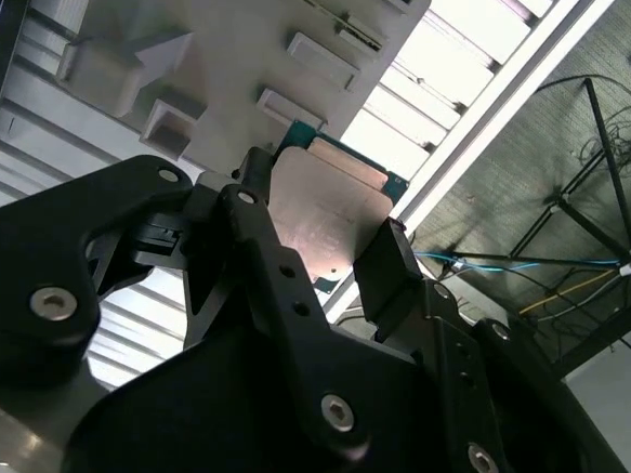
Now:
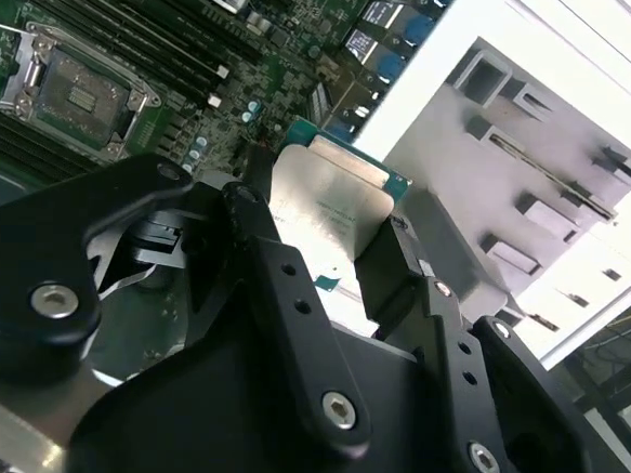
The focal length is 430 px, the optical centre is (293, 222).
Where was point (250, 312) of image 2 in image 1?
on the gripper
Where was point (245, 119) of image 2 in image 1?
out of view
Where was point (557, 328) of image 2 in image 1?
hidden
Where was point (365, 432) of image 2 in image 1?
on the gripper
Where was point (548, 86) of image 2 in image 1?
out of view
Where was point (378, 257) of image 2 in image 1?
on the gripper
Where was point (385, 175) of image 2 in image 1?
moved
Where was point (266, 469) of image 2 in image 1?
on the gripper
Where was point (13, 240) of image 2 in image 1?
on the gripper
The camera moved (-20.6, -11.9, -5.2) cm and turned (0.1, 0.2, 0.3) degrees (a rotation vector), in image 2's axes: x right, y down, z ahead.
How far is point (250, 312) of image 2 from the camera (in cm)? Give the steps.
In image 1: it moves with the camera, so can't triangulate
Depth: about 8.2 cm
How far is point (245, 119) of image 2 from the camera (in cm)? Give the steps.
In image 1: out of view, so can't triangulate
Depth: about 32.2 cm
